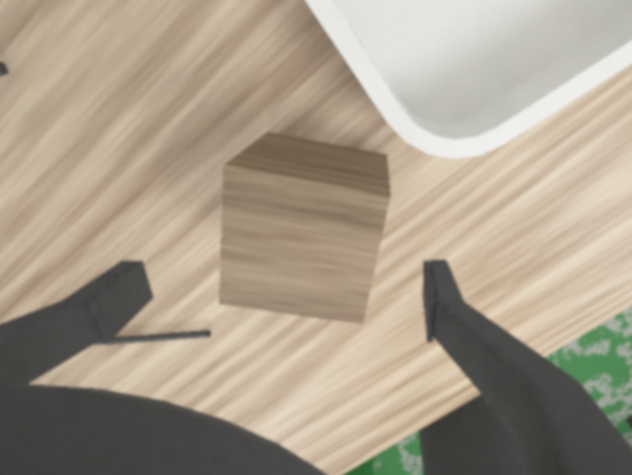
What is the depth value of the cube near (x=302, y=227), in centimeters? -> About 13.3 cm.
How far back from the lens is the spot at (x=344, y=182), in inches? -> About 5.0 in.
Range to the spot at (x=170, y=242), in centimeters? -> About 20.7 cm.
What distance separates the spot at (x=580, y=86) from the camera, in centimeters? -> About 11.3 cm.
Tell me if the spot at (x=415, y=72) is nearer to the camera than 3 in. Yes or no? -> No.
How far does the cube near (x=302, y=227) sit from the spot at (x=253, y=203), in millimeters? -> About 17 mm.
